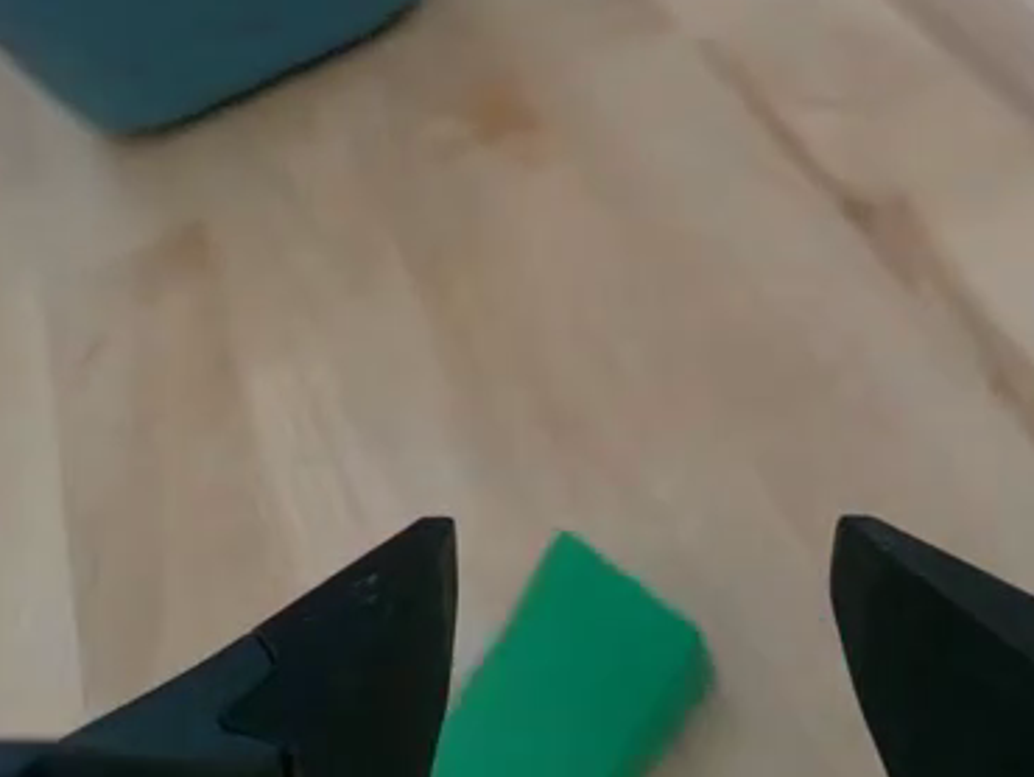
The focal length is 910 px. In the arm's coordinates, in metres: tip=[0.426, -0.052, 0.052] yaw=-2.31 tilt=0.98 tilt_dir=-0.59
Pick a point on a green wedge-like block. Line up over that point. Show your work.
Green wedge-like block: at (551, 716)
Spot straight below the gripper: (672, 664)
Offset right in the image ≈ -0.020 m
Offset up in the image ≈ -0.005 m
Image right, in the arm's axes = (cos(yaw), sin(yaw)) = (cos(-2.31), sin(-2.31)) = (-0.674, -0.739)
Image up, in the arm's axes = (-sin(yaw), cos(yaw)) = (0.739, -0.674)
Move = offset right · image right + offset up · image up = -0.020 · (-0.674, -0.739) + (-0.005) · (0.739, -0.674) = (0.010, 0.018) m
Goal = tip + move = (0.426, -0.052) + (0.010, 0.018) = (0.436, -0.034) m
Length of the move = √(0.010² + 0.018²) = 0.021 m
Lined up before the move (within 0.02 m)? 0.021 ≥ 0.02, so no
